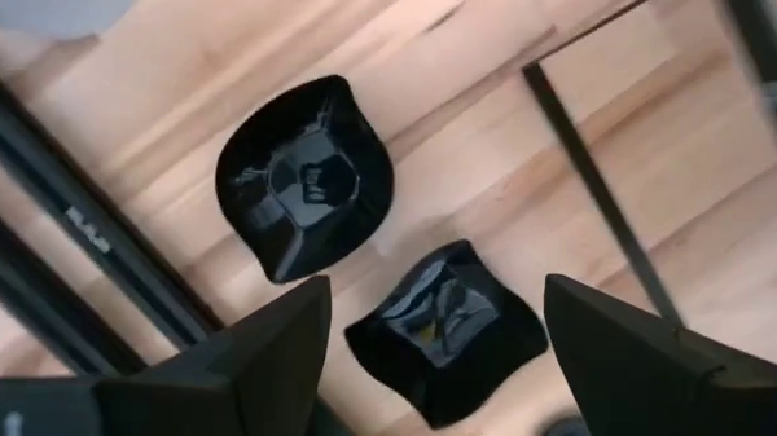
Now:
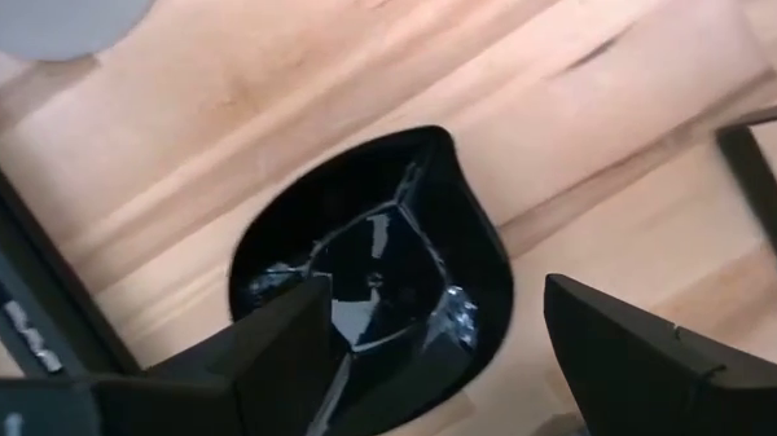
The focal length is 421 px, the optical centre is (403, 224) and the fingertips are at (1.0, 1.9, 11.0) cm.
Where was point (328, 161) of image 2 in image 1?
[271, 101]
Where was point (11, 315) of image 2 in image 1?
[71, 218]
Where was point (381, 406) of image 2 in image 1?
[322, 254]
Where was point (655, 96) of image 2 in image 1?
[483, 47]
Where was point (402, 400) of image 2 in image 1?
[335, 248]
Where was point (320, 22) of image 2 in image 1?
[256, 7]
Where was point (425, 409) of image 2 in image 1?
[349, 252]
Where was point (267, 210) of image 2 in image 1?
[234, 137]
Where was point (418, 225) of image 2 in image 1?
[335, 141]
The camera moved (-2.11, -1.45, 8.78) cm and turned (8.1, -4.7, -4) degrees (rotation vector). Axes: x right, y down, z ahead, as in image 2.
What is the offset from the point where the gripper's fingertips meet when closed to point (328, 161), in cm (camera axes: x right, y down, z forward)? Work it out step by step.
Match in image 1: (271, 101)
Lens distortion: small
Corrected for the turn = (271, 101) rotated by (-8.1, 4.7, 4) degrees = (318, 158)
Parallax in x = 318 − 328 = -10 px
Pixels from centre = 318 − 403 = -85 px
Depth = (focal length × move right − pixels from centre × move ahead) ÷ parallax = (421 × (-2.11) − (-85) × 8.78) ÷ (-10) = (-888.31 − (-746.3)) ÷ (-10) = -142.01 ÷ (-10) = 14.2 cm
Right of the camera = (x − centre x) × depth ÷ focal length = (328 − 403) × 14.2 ÷ 421 = -2.5 cm
Down from the camera = (y − centre y) × depth ÷ focal length = (161 − 224) × 14.2 ÷ 421 = -2.1 cm
Offset = (right, down, depth) − fingertips = (-2.5, -2.1, 14.2) − (1.0, 1.9, 11.0) = (-3.5, -4.0, 3.2) cm
Would closing now pinch that exact spot? no
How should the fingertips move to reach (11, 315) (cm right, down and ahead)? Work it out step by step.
Match in image 1: (71, 218)
Lens distortion: small
Corrected for the turn = (71, 218) rotated by (-8.1, 4.7, 4) degrees = (122, 256)
Parallax in x = 122 − 11 = 111 px
Pixels from centre = 122 − 403 = -281 px
Depth = (focal length × move right − pixels from centre × move ahead) ÷ parallax = (421 × (-2.11) − (-281) × 8.78) ÷ 111 = (-888.31 − (-2467.18)) ÷ 111 = 1578.87 ÷ 111 = 14.2 cm
Right of the camera ≈ -13.4 cm
Down from the camera ≈ 3.1 cm
Offset = (right, down, depth) − fingertips = (-13.4, 3.1, 14.2) − (1.0, 1.9, 11.0) = (-14.4, 1.2, 3.2) cm
Would closing now pinch that exact spot? no
